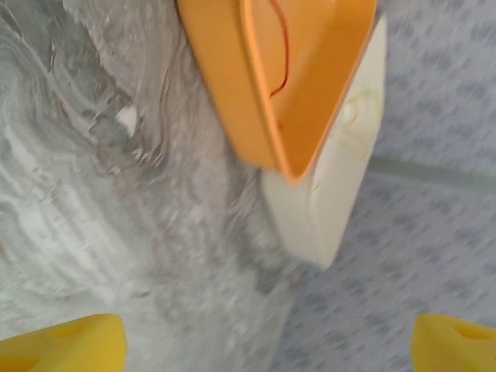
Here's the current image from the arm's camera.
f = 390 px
<question>how far is the orange tray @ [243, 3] off the gripper line vertically in the hand cam</question>
<answer>2.9 inches up.</answer>
<question>Need the left-right offset of the orange tray wrt the fingertips.</question>
<answer>0.6 inches to the left.</answer>
<question>gripper pushed 20 inches where it points... still short of the orange tray? Return a boolean.</question>
<answer>False</answer>
